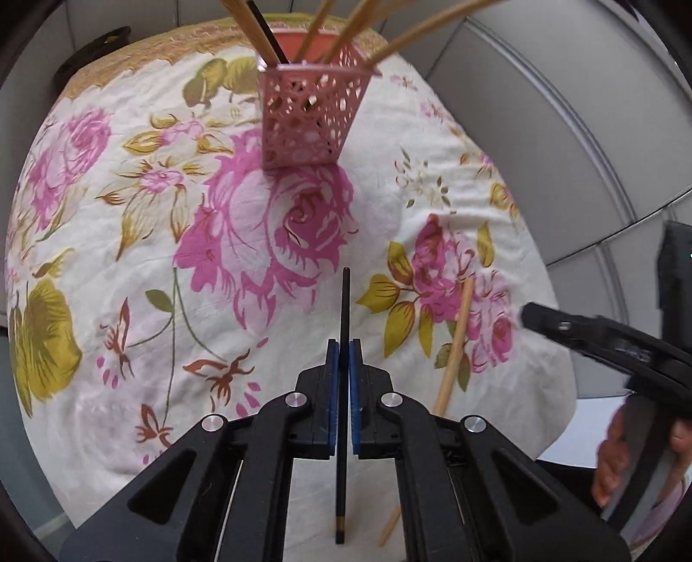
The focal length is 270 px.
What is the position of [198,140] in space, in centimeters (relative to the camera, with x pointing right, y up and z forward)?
(-12.6, 12.1, 17.9)

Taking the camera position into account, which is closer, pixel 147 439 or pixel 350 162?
pixel 147 439

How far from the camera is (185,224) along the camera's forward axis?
159mm

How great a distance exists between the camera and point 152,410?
0.12 metres

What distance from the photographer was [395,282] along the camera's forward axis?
18.8cm

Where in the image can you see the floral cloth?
(130, 260)

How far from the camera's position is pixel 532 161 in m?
0.55

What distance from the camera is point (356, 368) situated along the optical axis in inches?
3.90

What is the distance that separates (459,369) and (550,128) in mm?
696

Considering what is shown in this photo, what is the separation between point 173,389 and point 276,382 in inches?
2.60

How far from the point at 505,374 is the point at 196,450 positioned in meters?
0.23

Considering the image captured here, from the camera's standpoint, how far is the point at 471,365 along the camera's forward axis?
0.18 metres

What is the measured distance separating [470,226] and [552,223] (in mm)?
575

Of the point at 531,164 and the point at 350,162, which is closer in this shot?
the point at 350,162

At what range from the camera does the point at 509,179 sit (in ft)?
2.12

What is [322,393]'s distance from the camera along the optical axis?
86 mm

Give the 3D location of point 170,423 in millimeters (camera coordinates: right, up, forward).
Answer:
(-107, -85, 119)

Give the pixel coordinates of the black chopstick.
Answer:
[345, 303]

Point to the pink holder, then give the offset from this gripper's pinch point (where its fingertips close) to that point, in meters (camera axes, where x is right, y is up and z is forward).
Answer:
(309,117), offset (-0.025, 0.151, 0.030)

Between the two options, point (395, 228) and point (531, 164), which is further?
point (531, 164)
